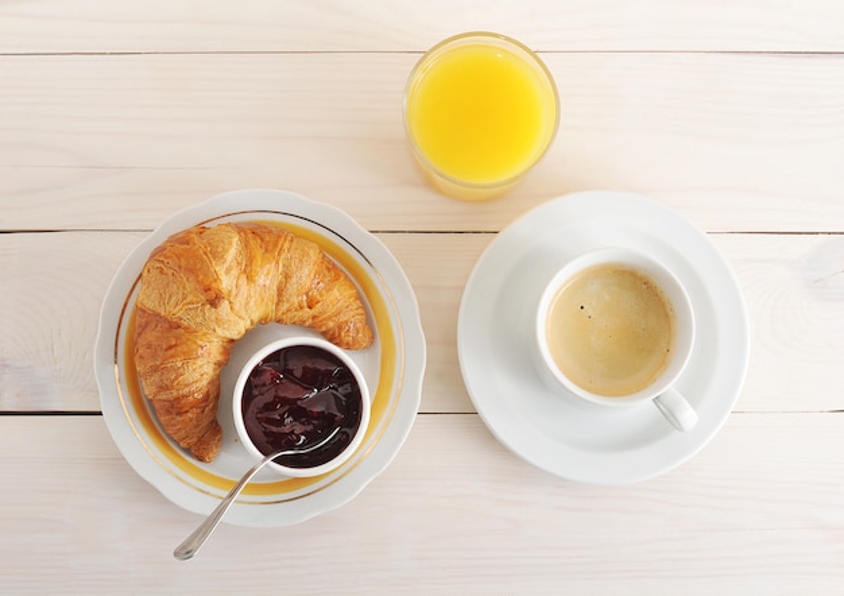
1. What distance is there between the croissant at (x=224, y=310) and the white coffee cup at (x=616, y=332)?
Roughly 8.2 in.
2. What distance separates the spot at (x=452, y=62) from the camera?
Roughly 25.8 in.
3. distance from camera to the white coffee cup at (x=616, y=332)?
Roughly 25.1 in.
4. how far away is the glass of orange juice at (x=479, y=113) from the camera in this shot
Roughly 25.7 in.
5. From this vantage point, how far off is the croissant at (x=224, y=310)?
Roughly 23.8 in.
